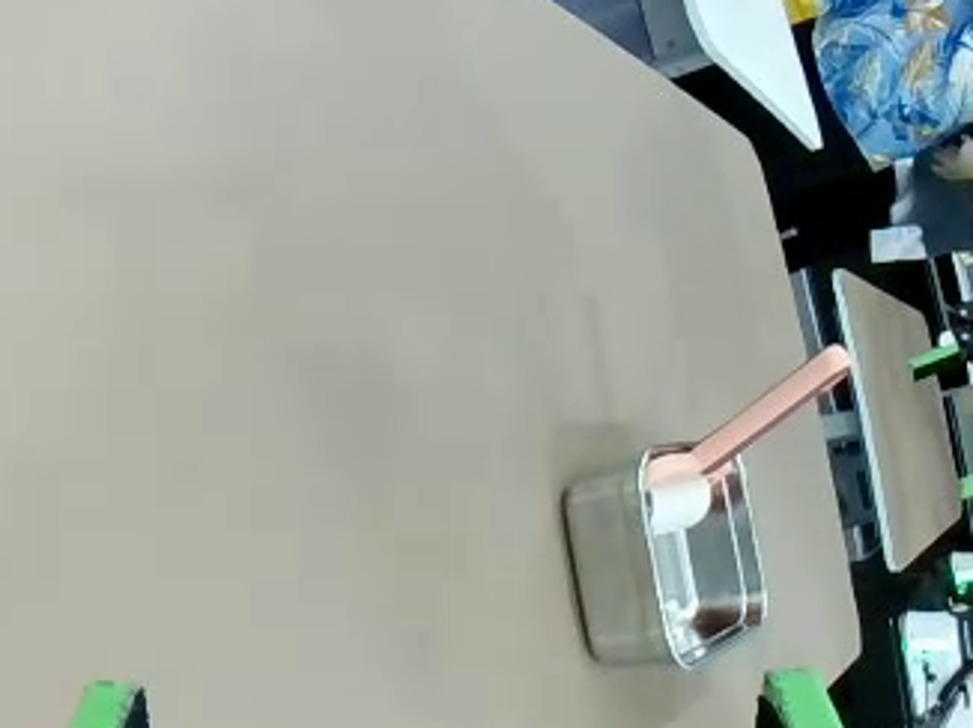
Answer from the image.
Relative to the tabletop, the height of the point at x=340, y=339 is 0.000 meters.
